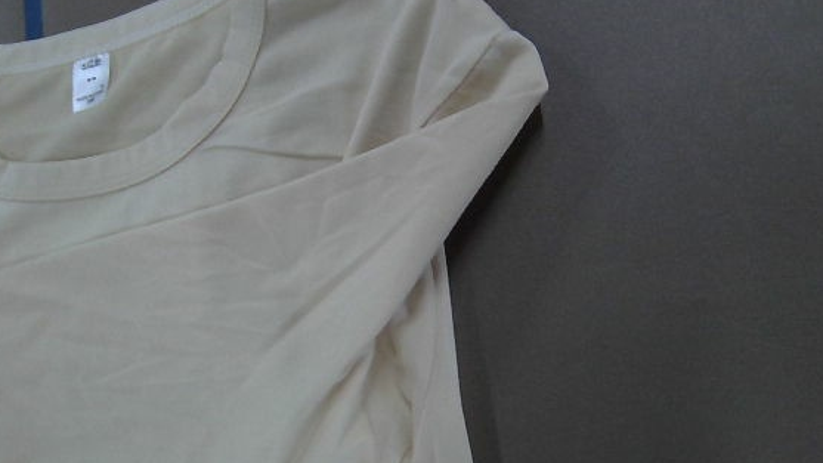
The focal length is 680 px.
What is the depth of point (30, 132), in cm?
32.3
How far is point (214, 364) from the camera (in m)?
0.284
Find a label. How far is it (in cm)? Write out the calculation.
Pixel: (92, 71)
Endpoints: (90, 56), (90, 107)
Apparent size = 107 - 56 = 51 px
Actual size: about 2.4 cm
Distance = focal length * actual size / apparent size = 680 * 2.4 / 51 = 32.0 cm
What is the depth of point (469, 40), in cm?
25.9
